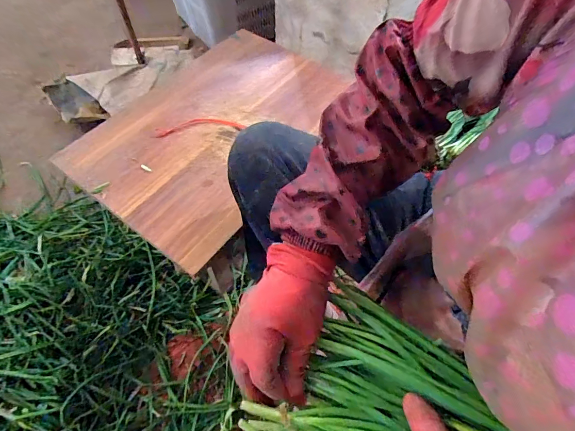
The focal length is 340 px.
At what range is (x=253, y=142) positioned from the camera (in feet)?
1.43

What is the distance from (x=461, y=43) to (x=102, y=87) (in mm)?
1130

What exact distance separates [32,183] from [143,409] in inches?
28.69

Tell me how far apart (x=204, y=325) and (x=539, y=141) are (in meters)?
0.69

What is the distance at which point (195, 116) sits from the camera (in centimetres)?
69.5

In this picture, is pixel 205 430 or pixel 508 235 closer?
pixel 508 235

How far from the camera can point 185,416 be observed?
25.14 inches

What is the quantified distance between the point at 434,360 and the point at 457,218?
0.414 feet

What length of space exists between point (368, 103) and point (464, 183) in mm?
111

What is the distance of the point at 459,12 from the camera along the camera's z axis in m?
0.25

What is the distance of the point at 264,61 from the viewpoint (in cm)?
80.5

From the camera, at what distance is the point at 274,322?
27.6 centimetres

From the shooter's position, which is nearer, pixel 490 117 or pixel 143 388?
pixel 490 117

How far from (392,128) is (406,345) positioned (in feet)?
0.63

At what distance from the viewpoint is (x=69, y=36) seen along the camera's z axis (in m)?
1.26

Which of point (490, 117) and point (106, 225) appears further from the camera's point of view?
point (106, 225)

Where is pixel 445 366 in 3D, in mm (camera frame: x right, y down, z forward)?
(133, 127, 288)

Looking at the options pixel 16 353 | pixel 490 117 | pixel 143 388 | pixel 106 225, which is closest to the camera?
pixel 490 117

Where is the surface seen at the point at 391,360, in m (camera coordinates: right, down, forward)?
(0.090, 0.125, 0.297)

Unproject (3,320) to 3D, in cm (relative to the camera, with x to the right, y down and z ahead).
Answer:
(-49.4, 18.3, 59.5)

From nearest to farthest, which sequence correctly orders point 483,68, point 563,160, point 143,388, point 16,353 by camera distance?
point 563,160 < point 483,68 < point 16,353 < point 143,388

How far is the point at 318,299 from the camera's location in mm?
297

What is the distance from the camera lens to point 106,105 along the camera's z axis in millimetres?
1069
